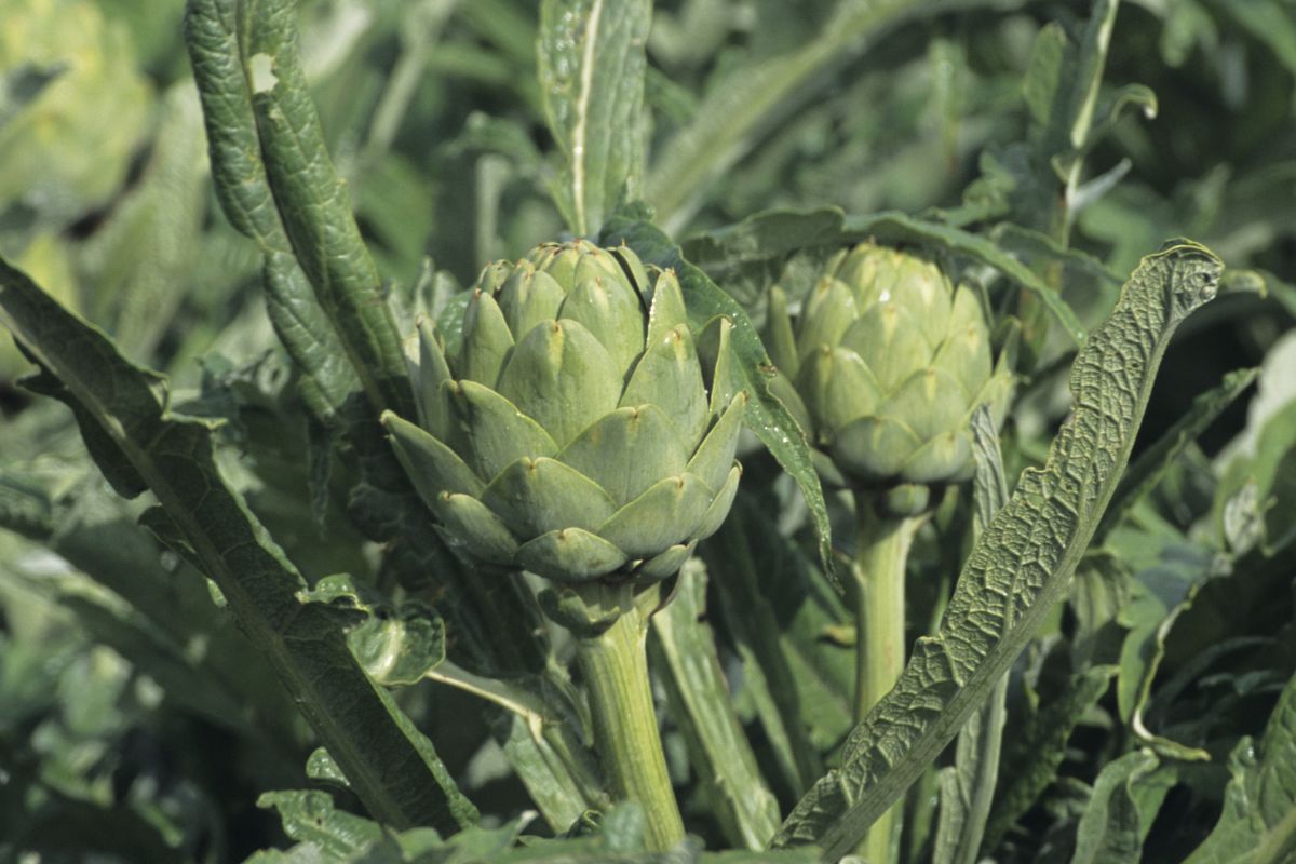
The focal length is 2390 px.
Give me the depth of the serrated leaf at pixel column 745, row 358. ~66.6 centimetres
